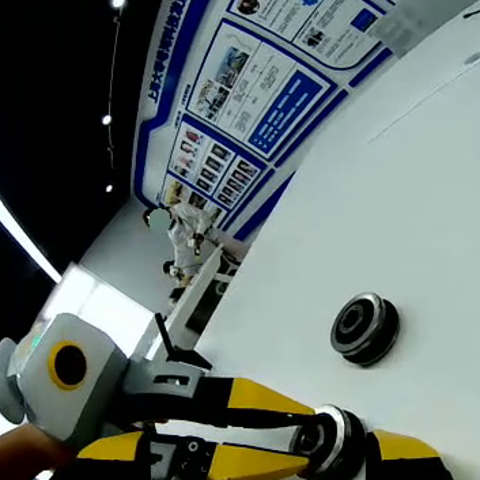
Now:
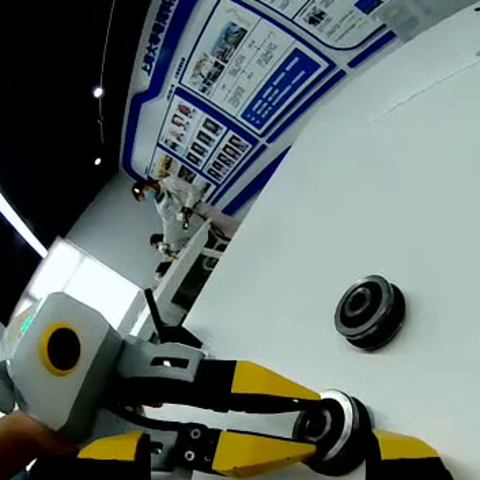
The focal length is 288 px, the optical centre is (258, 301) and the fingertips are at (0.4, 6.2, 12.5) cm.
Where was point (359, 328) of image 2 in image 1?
[353, 344]
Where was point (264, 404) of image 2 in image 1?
[260, 419]
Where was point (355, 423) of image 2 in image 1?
[347, 436]
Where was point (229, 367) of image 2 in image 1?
[226, 384]
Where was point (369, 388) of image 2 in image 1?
[363, 401]
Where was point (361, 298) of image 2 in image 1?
[354, 315]
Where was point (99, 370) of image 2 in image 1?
[105, 386]
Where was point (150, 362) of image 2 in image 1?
[153, 379]
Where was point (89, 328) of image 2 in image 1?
[95, 346]
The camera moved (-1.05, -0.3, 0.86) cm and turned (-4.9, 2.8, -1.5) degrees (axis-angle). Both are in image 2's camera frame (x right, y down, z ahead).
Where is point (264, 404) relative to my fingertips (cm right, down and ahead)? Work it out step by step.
Same point in image 1: (260, 419)
Lens distortion: small
Corrected for the turn = (260, 419) rotated by (4.9, -2.8, 1.5) degrees = (243, 391)
Disparity in x = 243 − 264 = -21 px
Pixels from centre = 243 − 258 = -15 px
Depth = (focal length × move right − pixels from centre × move ahead) ÷ disparity = (288 × (-1.05) − (-15) × 0.86) ÷ (-21) = (-302.4 − (-12.9)) ÷ (-21) = -289.5 ÷ (-21) = 13.8 cm
Right of the camera ≈ 0.3 cm
Down from the camera ≈ 5.2 cm
Offset = (right, down, depth) − fingertips = (0.3, 5.2, 13.8) − (0.4, 6.2, 12.5) = (-0.1, -1.0, 1.3) cm
If I closed now, would that point be between the fingertips? maybe
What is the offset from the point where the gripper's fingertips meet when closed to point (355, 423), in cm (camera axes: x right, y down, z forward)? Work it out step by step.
Same point in image 1: (347, 436)
Lens distortion: large, but it mostly cancels out here
Corrected for the turn = (347, 436) rotated by (4.9, -2.8, 1.5) degrees = (326, 407)
Disparity in x = 326 − 355 = -29 px
Pixels from centre = 326 − 258 = 68 px
Depth = (focal length × move right − pixels from centre × move ahead) ÷ disparity = (288 × (-1.05) − 68 × 0.86) ÷ (-29) = (-302.4 − 58.48) ÷ (-29) = -360.88 ÷ (-29) = 12.4 cm
Right of the camera ≈ 4.7 cm
Down from the camera ≈ 5.9 cm
Offset = (right, down, depth) − fingertips = (4.7, 5.9, 12.4) − (0.4, 6.2, 12.5) = (4.3, -0.3, -0.1) cm
If I closed now, would that point be between the fingertips? maybe
